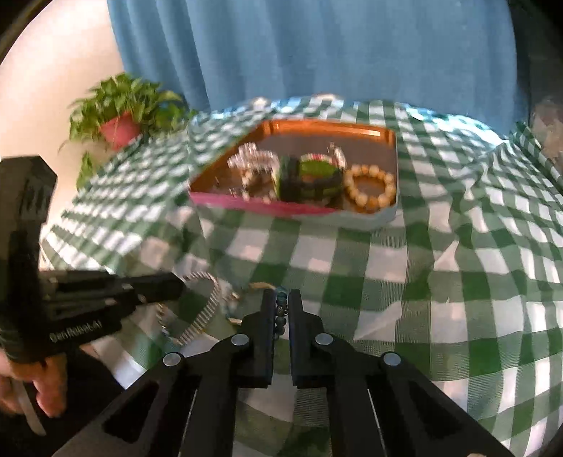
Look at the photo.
1. Which is nearer in depth, the point at (312, 201) or the point at (151, 123)?
the point at (312, 201)
2. How far from the camera would you say the point at (416, 113) is?
around 40.0 centimetres
3. Does the point at (271, 298) lie beyond 7 centimetres of the camera? Write 1 for yes and 0 for no.
1
4. What's the range from the camera to the point at (278, 112)?
around 51.5 centimetres
